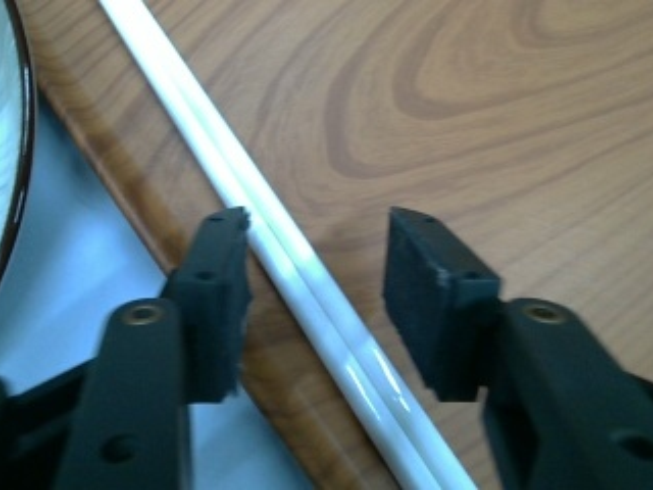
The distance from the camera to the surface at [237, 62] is 0.123 m.
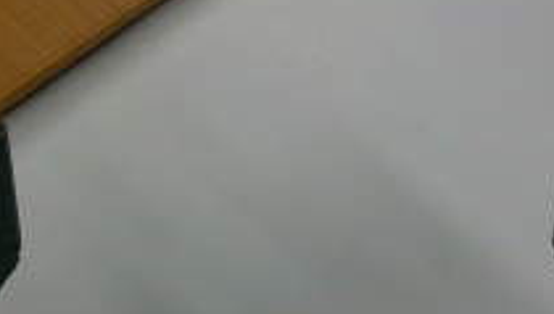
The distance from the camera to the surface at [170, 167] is 0.183 m.
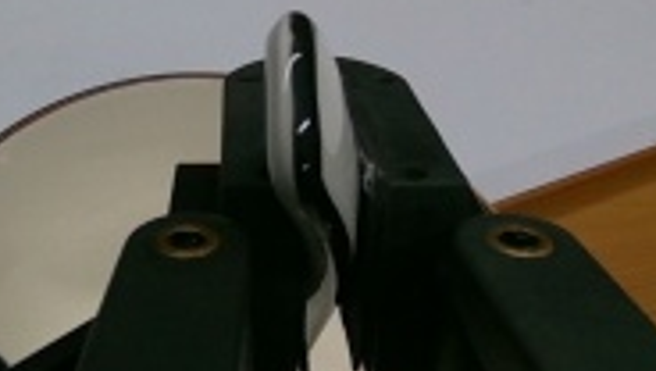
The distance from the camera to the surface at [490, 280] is 0.071 m.
